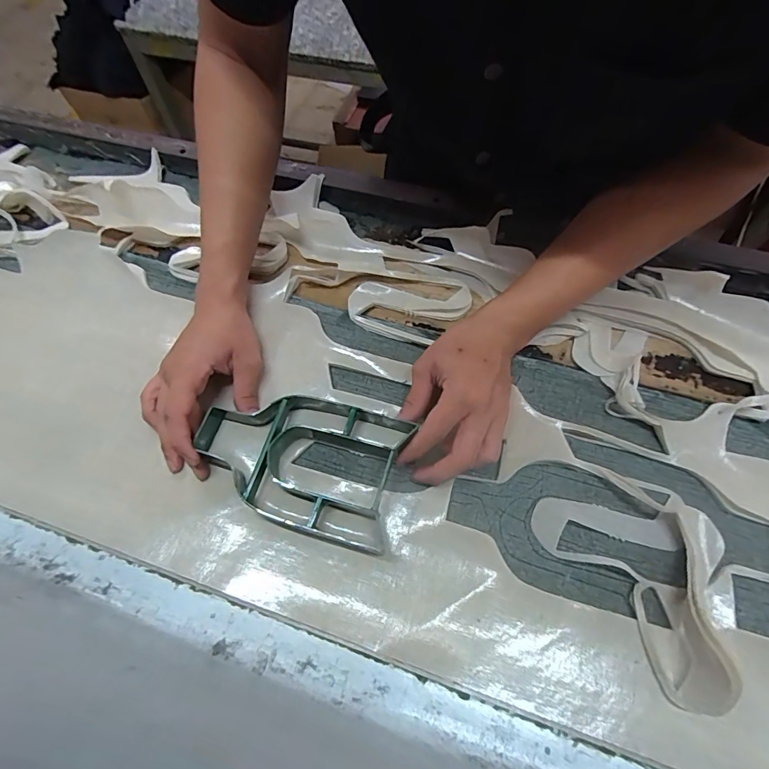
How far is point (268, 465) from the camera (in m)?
0.353
